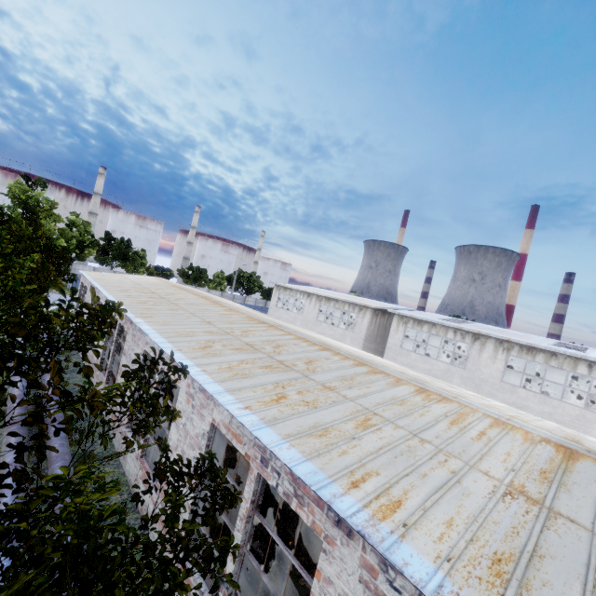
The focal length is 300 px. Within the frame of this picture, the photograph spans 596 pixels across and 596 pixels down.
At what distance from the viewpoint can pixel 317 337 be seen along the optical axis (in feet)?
53.4

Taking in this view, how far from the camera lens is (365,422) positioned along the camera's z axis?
21.7 ft

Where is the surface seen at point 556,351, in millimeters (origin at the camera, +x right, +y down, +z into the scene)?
(16788, 3479, 19359)

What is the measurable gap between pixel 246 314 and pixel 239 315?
64cm

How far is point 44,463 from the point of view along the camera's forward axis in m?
10.2

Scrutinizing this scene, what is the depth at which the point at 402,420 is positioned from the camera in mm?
6973

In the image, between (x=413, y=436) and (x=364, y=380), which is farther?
(x=364, y=380)

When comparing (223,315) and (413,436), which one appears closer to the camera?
(413,436)

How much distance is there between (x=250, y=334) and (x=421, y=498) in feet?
30.2

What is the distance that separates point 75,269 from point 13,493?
178ft

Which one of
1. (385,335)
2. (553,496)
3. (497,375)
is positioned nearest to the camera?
(553,496)

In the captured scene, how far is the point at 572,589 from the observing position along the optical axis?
3.42m

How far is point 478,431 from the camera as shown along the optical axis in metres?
7.00

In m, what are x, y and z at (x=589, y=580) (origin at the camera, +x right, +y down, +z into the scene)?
(3.50, 3.39, 3.57)

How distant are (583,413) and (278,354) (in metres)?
20.4

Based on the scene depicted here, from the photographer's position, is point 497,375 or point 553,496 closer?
point 553,496

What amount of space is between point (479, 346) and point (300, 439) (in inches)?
875

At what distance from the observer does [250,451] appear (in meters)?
5.91

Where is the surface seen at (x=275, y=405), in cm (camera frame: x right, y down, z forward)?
(-52, 243, 674)

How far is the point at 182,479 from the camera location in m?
3.88

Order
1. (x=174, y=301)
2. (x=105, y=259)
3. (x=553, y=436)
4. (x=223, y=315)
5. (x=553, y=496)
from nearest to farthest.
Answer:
(x=553, y=496) < (x=553, y=436) < (x=223, y=315) < (x=174, y=301) < (x=105, y=259)

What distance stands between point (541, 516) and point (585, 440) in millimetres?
6670

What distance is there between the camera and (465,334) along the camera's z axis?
23.7m
